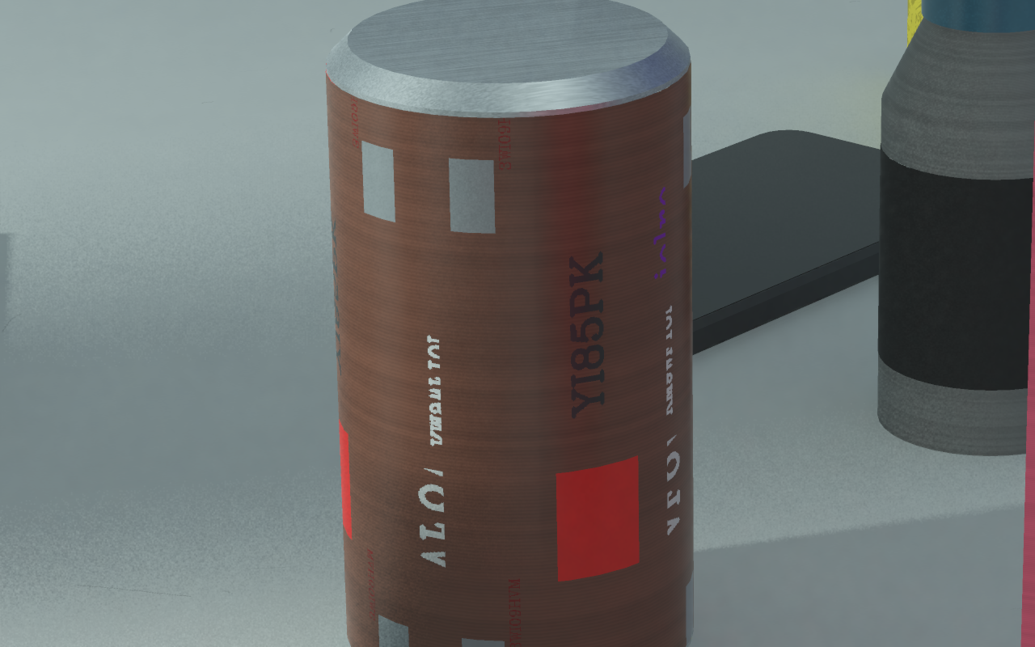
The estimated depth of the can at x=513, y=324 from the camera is 71.3 cm.
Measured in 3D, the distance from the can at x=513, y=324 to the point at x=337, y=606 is 10.2 cm.
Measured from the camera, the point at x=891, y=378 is 86.5 cm away.
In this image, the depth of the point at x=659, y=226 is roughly 72.0 cm.
